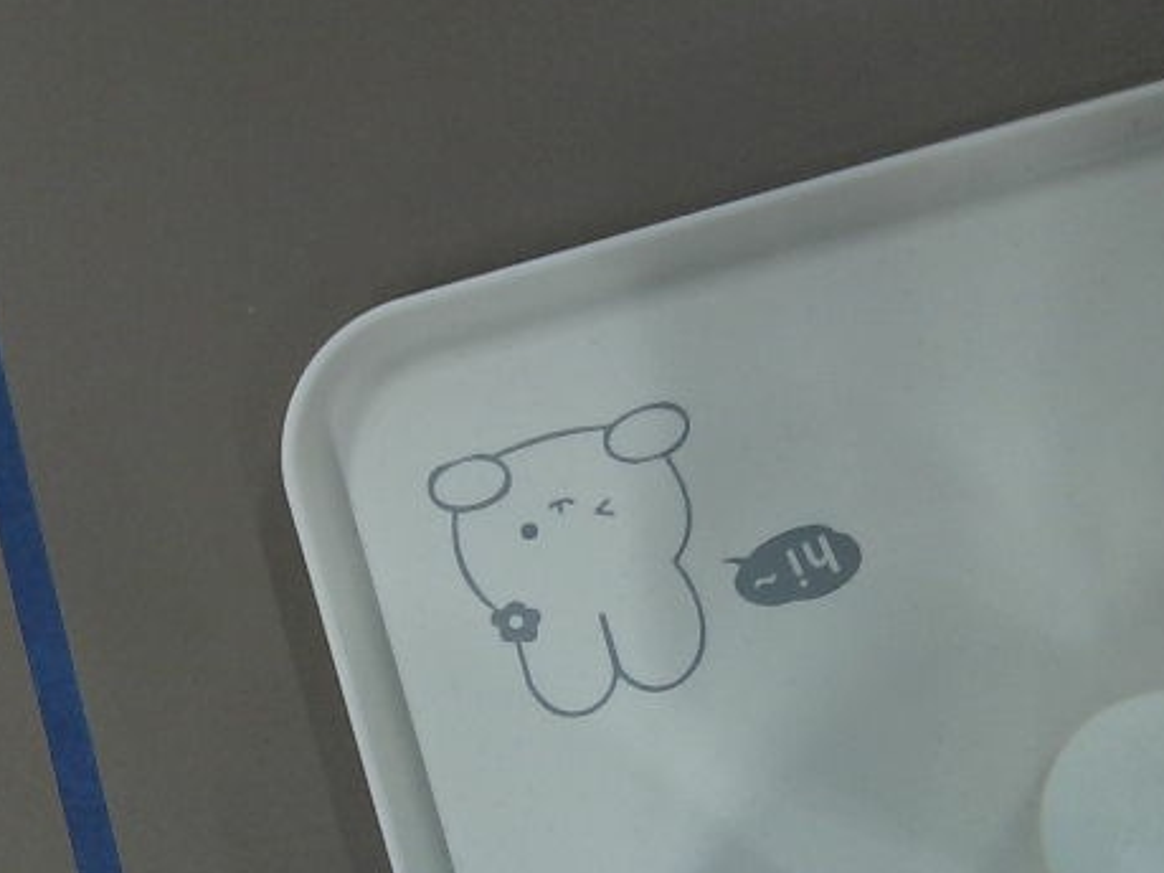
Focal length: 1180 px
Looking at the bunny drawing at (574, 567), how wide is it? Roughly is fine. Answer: 5 centimetres
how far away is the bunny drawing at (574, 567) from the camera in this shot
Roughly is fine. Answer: 27 centimetres
